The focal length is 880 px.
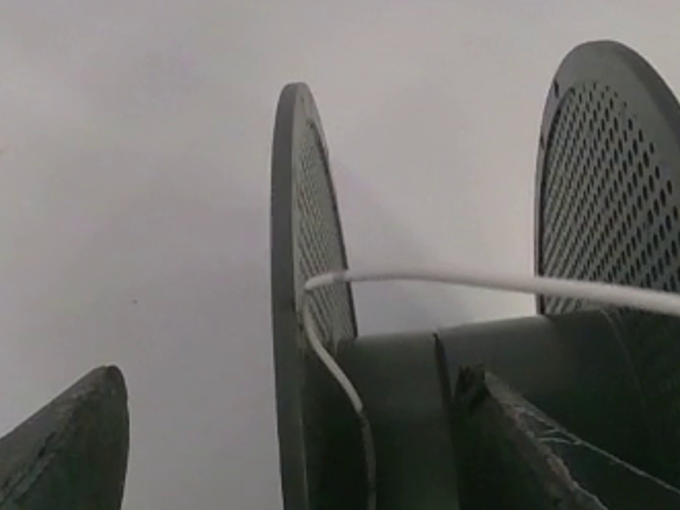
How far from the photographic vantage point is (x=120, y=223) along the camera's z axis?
0.385 m

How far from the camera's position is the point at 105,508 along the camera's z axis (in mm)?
125

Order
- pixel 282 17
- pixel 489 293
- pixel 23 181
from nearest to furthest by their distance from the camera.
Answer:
pixel 489 293
pixel 23 181
pixel 282 17

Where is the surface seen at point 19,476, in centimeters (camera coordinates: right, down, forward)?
(-3.6, 2.5, 9.5)

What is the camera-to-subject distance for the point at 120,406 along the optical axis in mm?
139

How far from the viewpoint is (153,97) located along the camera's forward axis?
1.381 feet

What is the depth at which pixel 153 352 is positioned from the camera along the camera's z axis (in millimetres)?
350

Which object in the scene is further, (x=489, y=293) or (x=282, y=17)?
(x=282, y=17)

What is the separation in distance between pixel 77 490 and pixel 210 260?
263 millimetres

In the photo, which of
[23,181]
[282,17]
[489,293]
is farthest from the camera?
[282,17]

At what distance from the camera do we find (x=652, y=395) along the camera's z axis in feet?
0.500

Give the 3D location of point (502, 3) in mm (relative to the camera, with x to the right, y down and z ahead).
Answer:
(76, -119, 425)

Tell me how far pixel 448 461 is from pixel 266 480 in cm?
18.6

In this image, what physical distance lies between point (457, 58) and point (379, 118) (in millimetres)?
48

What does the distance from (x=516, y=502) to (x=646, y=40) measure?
345 mm

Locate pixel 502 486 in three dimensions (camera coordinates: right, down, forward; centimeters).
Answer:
(2.0, 2.9, 11.2)

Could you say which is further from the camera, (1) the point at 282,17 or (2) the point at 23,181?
(1) the point at 282,17

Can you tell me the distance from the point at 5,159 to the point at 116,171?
58 millimetres

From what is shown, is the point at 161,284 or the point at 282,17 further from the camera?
the point at 282,17

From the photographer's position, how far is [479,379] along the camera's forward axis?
13.8cm

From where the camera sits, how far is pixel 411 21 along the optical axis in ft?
1.397

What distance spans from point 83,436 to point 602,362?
9.4 centimetres

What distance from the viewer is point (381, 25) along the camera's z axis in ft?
1.402
